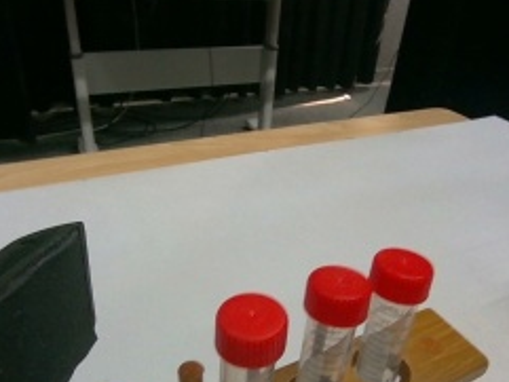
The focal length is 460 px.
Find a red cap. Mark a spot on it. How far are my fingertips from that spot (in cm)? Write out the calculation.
Where the fingertips would meet: pixel (309, 255), depth ≈ 11.4 cm
Red cap: pixel (252, 319), depth ≈ 12.7 cm
Forward = object depth - fingertip depth = 12.7 - 11.4 = 1.3 cm
Right of the fingertips ≈ -1.5 cm
Down from the fingertips ≈ 1.9 cm
Straight-line distance = √(forward² + right² + down²) = √(1.3² + (-1.5)² + 1.9²) = 2.7 cm
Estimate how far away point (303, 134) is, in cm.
63.2
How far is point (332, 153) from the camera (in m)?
0.541
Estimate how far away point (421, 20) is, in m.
1.465
